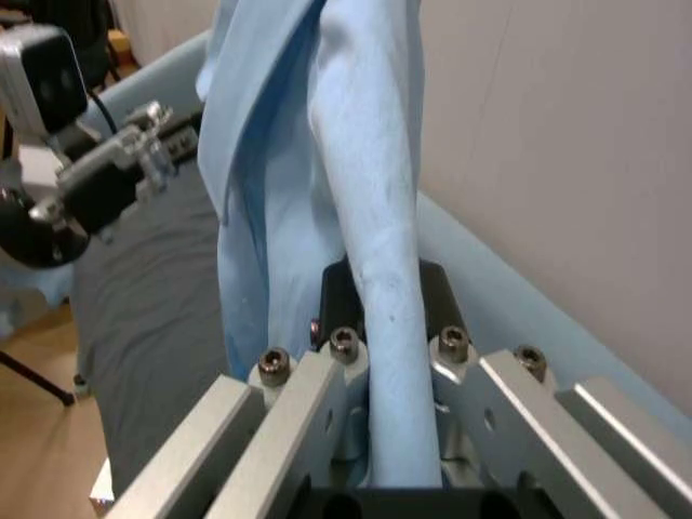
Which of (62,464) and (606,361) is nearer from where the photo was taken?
(606,361)

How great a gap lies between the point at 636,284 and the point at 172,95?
1351mm

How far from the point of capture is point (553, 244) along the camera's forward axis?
0.66m

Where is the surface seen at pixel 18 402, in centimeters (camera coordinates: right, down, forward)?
(-100.5, 33.0, 108.4)

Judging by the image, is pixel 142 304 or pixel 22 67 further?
pixel 142 304

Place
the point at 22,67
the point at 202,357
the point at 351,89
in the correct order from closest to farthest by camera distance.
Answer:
the point at 351,89 → the point at 22,67 → the point at 202,357

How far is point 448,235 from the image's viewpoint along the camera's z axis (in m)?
0.77

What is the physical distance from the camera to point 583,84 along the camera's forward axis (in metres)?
0.56

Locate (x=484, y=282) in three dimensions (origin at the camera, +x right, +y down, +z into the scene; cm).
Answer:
(28.4, 3.2, 69.7)

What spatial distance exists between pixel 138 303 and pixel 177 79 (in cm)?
68.8

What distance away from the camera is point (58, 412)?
1056 millimetres

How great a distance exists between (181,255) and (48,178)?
750 millimetres

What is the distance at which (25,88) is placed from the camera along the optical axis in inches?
8.72

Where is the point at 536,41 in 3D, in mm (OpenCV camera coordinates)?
(330, -279, 589)

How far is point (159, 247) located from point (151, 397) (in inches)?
14.69

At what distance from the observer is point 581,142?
0.58m

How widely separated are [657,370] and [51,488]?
138.6 cm

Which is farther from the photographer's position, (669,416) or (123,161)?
(669,416)

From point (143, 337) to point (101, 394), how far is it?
0.371 feet

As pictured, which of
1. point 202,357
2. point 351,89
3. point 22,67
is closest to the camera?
point 351,89

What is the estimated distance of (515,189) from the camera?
0.69 metres

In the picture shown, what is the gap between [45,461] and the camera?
0.98m

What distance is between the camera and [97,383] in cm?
73.9
